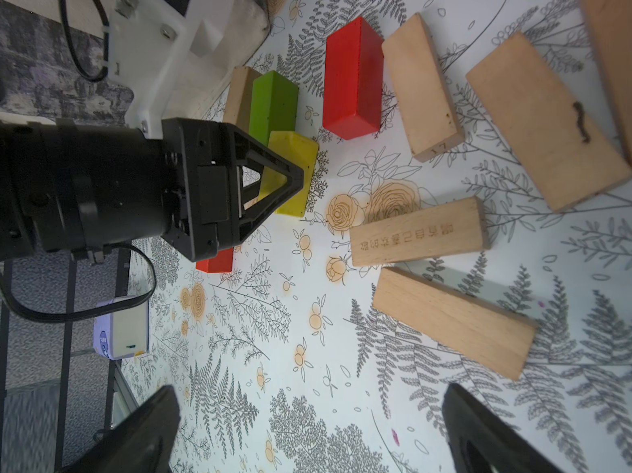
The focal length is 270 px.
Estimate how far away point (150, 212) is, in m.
0.15
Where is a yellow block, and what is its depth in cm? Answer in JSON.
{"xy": [293, 147], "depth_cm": 21.2}
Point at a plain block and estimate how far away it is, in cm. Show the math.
Pixel: (574, 169)
Endpoints: (488, 54), (595, 194)
Span in the image = √((595 - 488)² + (194 - 54)²) = 176 px
Physical span ≈ 7.6 cm
Distance from the camera = focal length · physical span / span in the image = 270 · 7.6 / 176 = 11.7 cm
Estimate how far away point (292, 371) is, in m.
0.23
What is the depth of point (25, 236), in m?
0.12
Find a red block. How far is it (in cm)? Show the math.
Pixel: (355, 56)
Endpoints: (324, 76), (382, 79)
Span in the image = √((382 - 324)² + (79 - 76)²) = 58 px
Physical span ≈ 3.8 cm
Distance from the camera = focal length · physical span / span in the image = 270 · 3.8 / 58 = 17.7 cm
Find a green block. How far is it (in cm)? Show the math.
Pixel: (274, 91)
Endpoints: (251, 106), (296, 110)
Span in the image = √((296 - 251)² + (110 - 106)²) = 45 px
Physical span ≈ 4.0 cm
Distance from the camera = focal length · physical span / span in the image = 270 · 4.0 / 45 = 24.0 cm
